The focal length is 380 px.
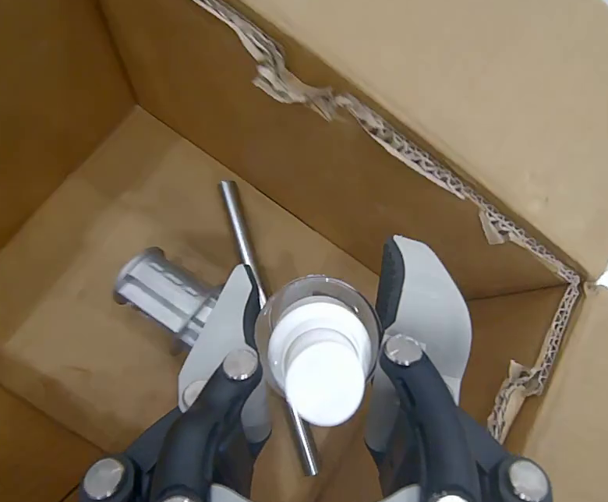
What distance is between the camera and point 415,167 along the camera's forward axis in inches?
6.90

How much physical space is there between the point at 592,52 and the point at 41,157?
0.339 m

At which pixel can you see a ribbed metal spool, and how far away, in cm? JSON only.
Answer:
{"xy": [157, 288], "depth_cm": 24.8}

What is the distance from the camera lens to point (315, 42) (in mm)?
168

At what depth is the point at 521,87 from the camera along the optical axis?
177 mm

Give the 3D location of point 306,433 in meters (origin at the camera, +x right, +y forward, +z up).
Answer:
(0.000, 0.277, -0.136)

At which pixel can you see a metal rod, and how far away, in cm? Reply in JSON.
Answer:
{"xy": [238, 231], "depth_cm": 30.0}

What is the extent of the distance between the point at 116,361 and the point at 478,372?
240 millimetres

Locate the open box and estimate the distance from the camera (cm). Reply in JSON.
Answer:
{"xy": [390, 35], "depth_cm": 17.2}

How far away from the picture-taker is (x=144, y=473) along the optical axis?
0.075 metres

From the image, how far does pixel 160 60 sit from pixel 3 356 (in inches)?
8.77

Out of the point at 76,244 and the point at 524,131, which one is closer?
the point at 524,131

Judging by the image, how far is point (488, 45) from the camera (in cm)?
17.7

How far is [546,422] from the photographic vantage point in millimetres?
155

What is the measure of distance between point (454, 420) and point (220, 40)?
0.186m

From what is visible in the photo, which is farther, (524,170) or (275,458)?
(275,458)

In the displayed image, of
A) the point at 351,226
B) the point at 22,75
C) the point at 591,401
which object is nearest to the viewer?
the point at 591,401

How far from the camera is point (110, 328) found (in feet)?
0.915

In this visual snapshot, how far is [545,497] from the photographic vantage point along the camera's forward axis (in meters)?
0.066

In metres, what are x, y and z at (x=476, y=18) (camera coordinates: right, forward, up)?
(0.084, 0.177, 0.114)
